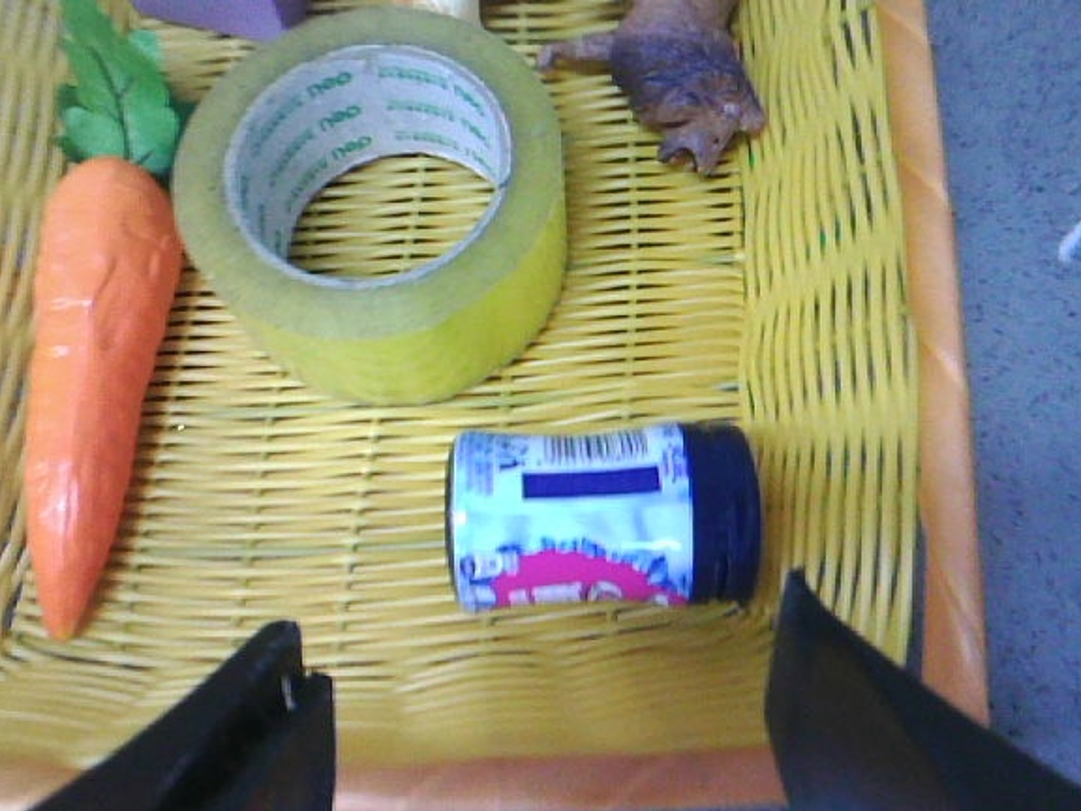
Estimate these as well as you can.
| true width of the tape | 4 inches |
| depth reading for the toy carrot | 11 inches |
